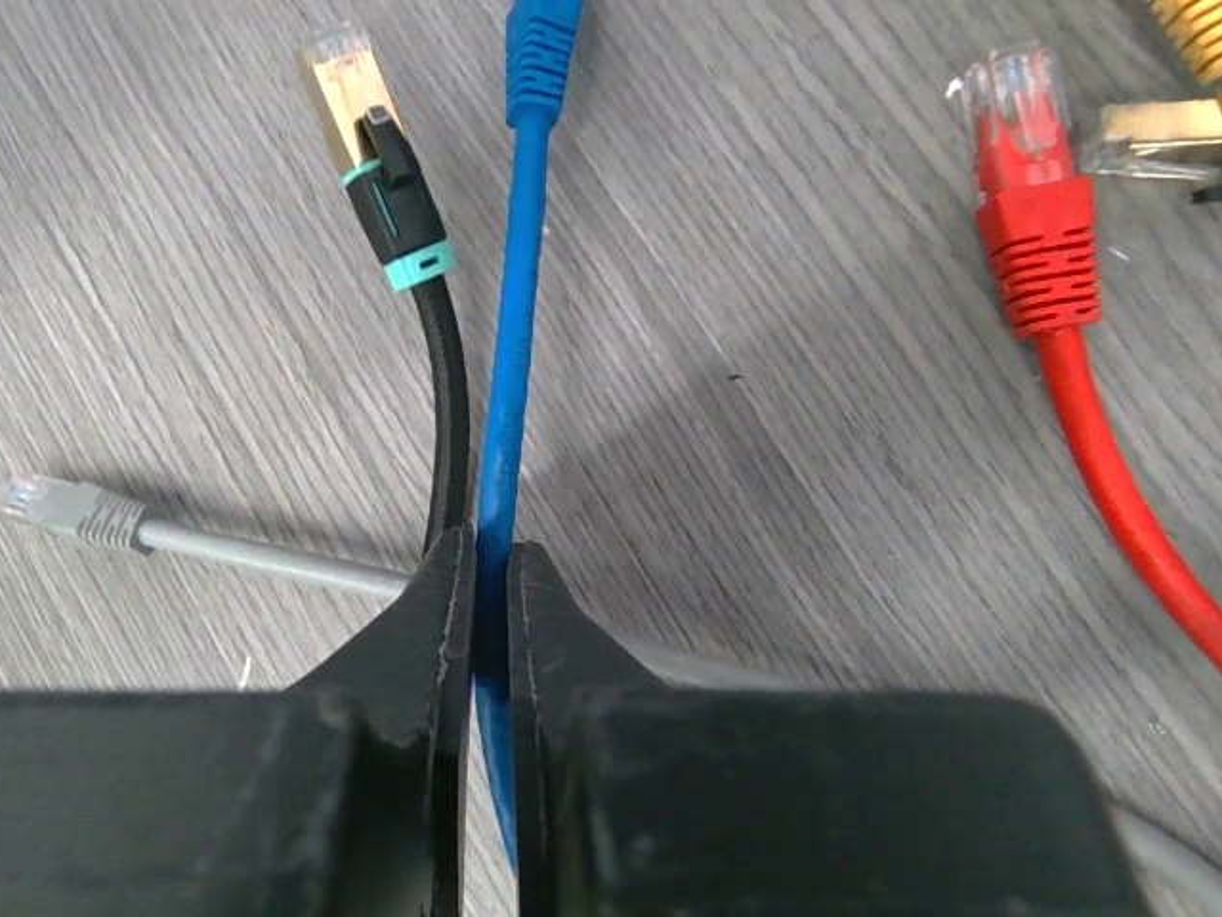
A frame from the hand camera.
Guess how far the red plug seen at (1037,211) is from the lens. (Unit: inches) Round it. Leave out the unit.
5
